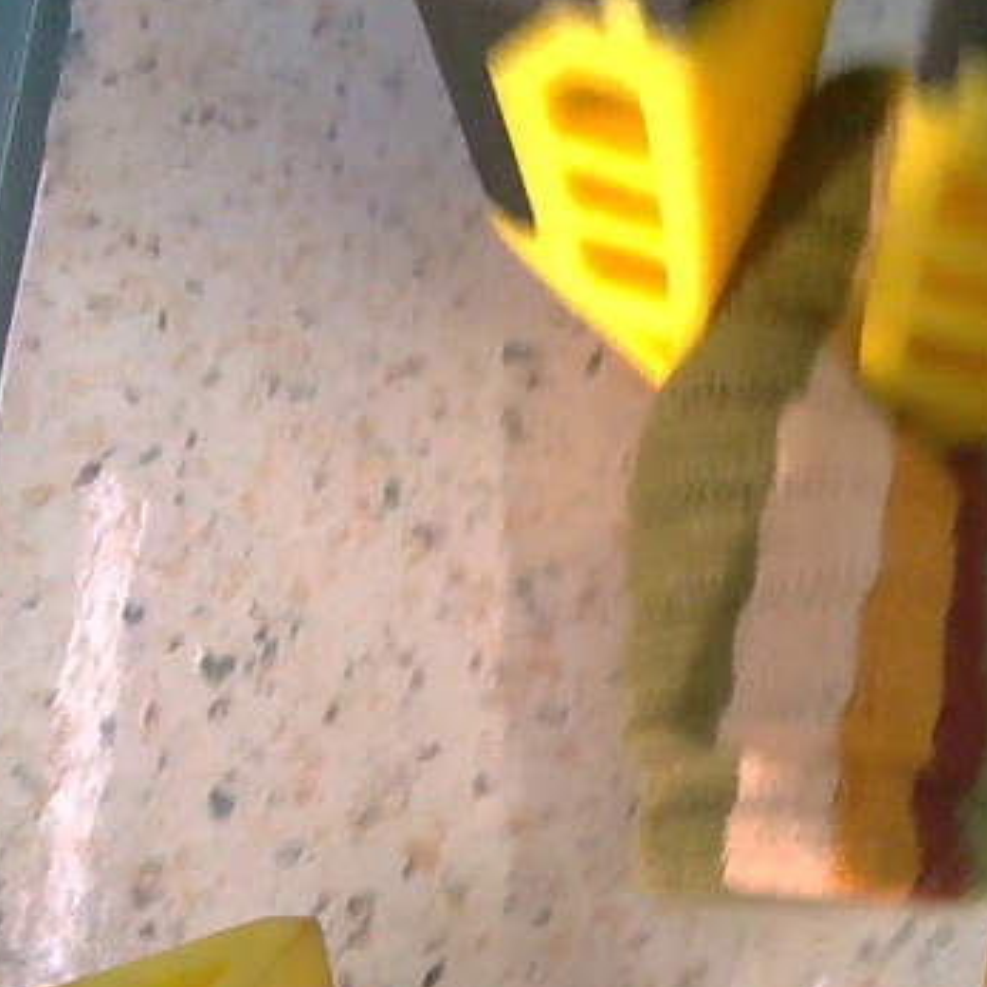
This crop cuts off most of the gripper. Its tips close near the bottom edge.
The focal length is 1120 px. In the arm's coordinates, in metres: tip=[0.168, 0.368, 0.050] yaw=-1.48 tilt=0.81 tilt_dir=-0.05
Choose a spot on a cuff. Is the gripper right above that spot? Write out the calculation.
Cuff: at (840, 667)
Going straight down, the gripper lands at: (612, 974)
Error right in the picture ≈ 0.018 m
Error up in the picture ≈ 0.029 m
Picture right, in the arm's axes = (cos(yaw), sin(yaw)) = (cos(-1.48), sin(-1.48)) = (0.091, -0.996)
Picture up, in the arm's axes = (-sin(yaw), cos(yaw)) = (0.996, 0.091)
Move = error right · picture right + error up · picture up = 0.018 · (0.091, -0.996) + 0.029 · (0.996, 0.091) = (0.031, -0.015) m
Target = tip + move = (0.168, 0.368) + (0.031, -0.015) = (0.199, 0.353) m
Distance to move = √(0.031² + (-0.015)²) = 0.034 m
Lined up (within 0.02 m)? 0.034 ≥ 0.02, so no
